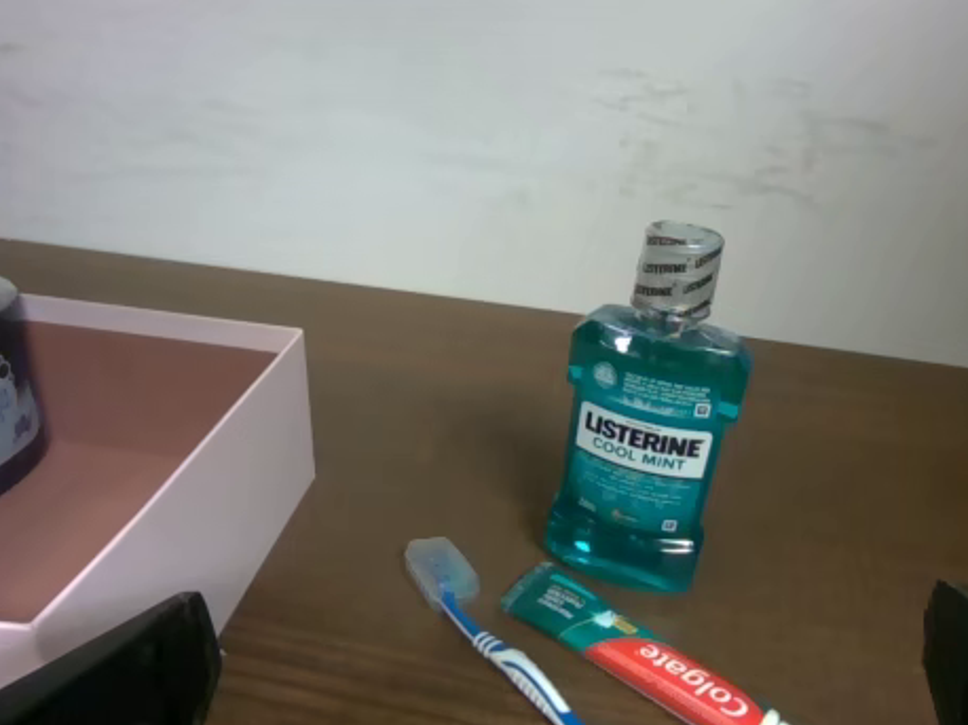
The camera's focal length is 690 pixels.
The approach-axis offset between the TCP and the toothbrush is seven inches.
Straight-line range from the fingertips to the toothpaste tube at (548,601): nine inches.
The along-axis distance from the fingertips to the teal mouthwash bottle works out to seven inches.
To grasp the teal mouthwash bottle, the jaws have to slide right.
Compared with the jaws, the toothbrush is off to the left.
